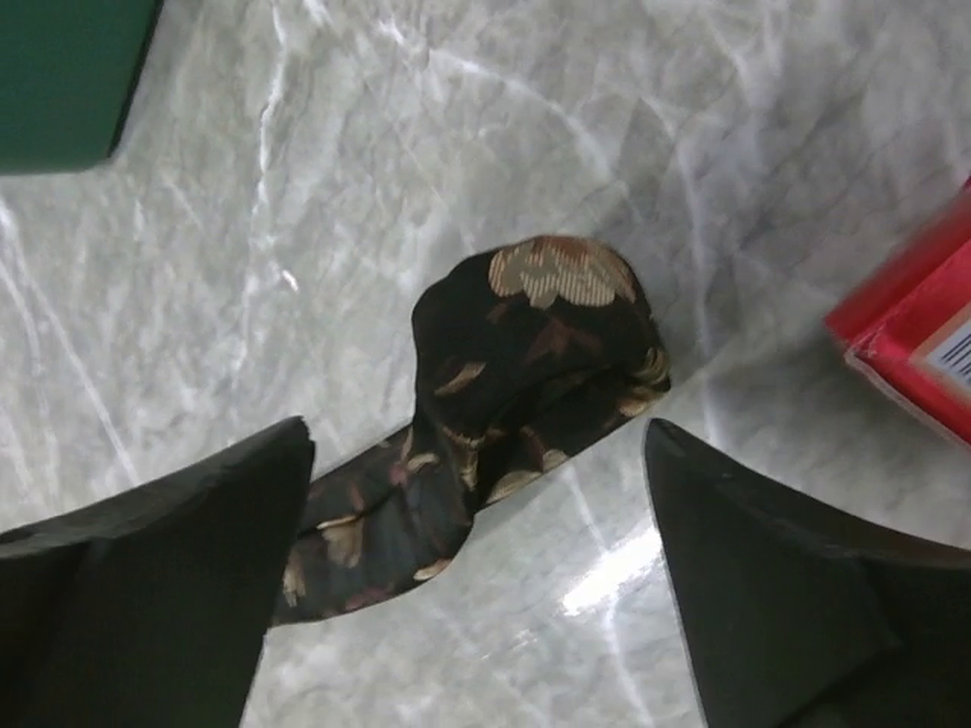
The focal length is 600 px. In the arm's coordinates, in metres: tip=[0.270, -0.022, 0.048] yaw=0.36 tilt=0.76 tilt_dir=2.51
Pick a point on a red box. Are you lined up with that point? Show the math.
Red box: at (901, 326)
Spot straight below the gripper: (527, 400)
Error right in the image ≈ 0.085 m
Error up in the image ≈ 0.035 m
Image right, in the arm's axes = (cos(yaw), sin(yaw)) = (cos(0.36), sin(0.36)) = (0.936, 0.352)
Image up, in the arm's axes = (-sin(yaw), cos(yaw)) = (-0.352, 0.936)
Move = error right × image right + error up × image up = 0.085 × (0.936, 0.352) + 0.035 × (-0.352, 0.936) = (0.067, 0.063) m
New position = tip + move = (0.270, -0.022) + (0.067, 0.063) = (0.337, 0.041) m
Distance to move = √(0.067² + 0.063²) = 0.092 m
Lined up (within 0.02 m)? 0.092 ≥ 0.02, so no
